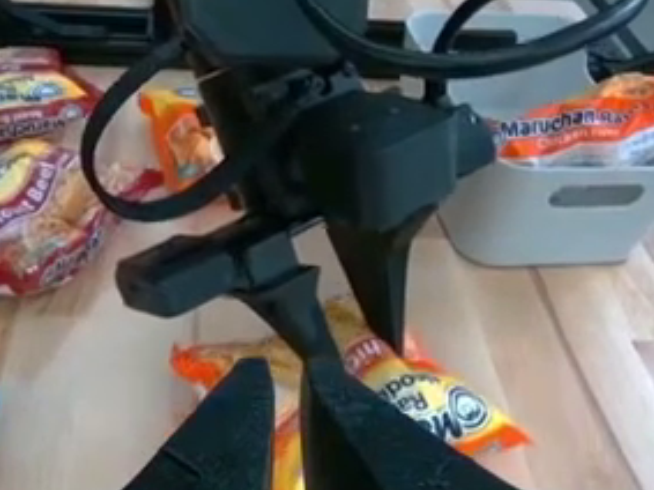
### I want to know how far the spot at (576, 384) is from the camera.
about 42.5 cm

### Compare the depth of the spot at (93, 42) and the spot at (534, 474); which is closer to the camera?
the spot at (534, 474)

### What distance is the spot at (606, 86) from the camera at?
about 45.0 cm

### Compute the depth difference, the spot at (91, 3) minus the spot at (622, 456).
about 29.5 cm

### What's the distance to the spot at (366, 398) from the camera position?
about 9.1 cm

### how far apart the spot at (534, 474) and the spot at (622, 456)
about 5.0 cm

